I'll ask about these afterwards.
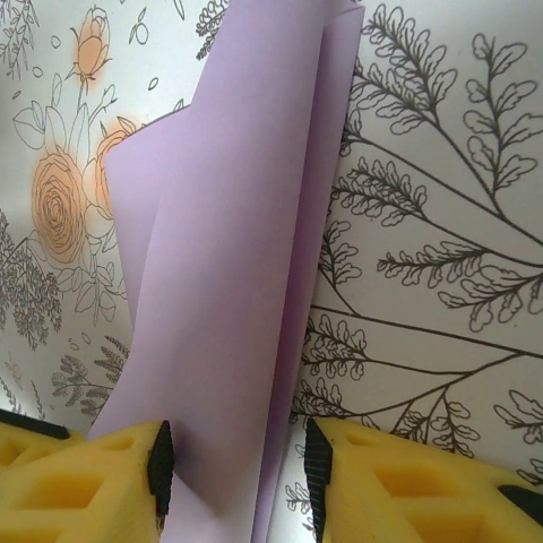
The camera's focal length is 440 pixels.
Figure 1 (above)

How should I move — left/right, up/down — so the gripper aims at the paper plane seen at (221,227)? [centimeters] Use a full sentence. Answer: Lining up the fingers on the paper plane seen at (221,227) means moving them 0.4 cm left and 4.3 cm up.
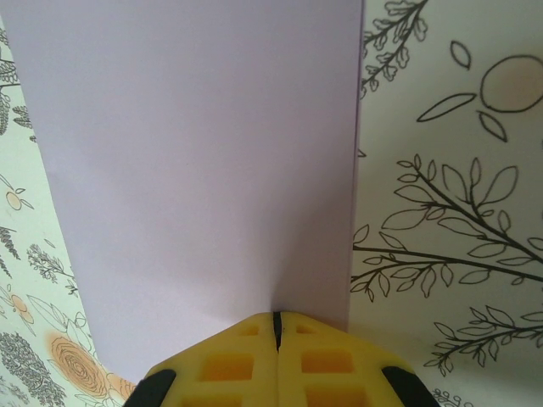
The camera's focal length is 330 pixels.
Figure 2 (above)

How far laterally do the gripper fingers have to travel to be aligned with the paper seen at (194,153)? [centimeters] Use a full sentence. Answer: The arm's lateral step to align the jaws with the paper seen at (194,153) is 2.1 cm left.
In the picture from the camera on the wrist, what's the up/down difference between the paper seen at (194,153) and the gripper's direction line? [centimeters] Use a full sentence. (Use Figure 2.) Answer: In the gripper frame, the vertical correction needed to align with the paper seen at (194,153) is 4.8 cm up.
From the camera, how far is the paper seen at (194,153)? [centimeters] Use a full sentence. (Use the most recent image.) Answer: The paper seen at (194,153) is at a depth of 8.2 cm.
